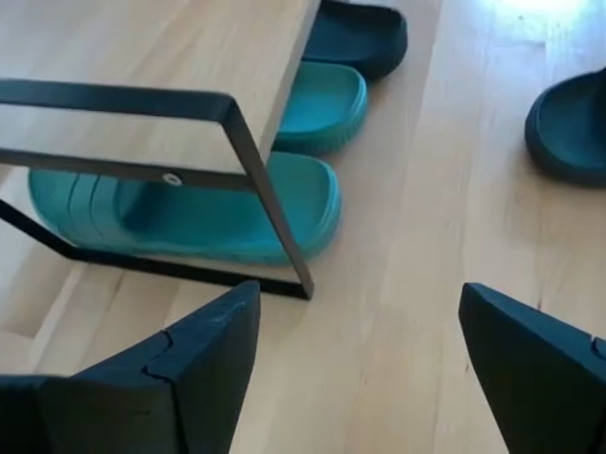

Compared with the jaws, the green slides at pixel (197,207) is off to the left.
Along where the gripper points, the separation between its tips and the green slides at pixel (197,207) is 19.3 cm.
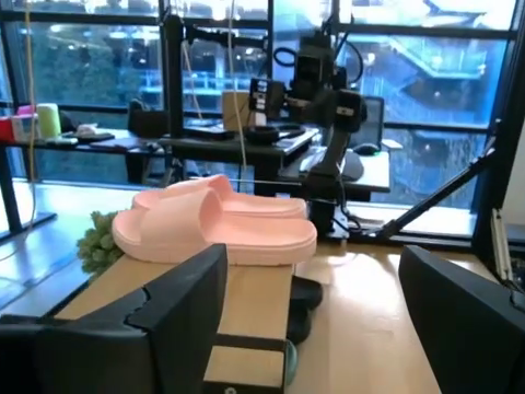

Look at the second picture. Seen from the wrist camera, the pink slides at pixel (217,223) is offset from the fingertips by 9.4 cm to the left.
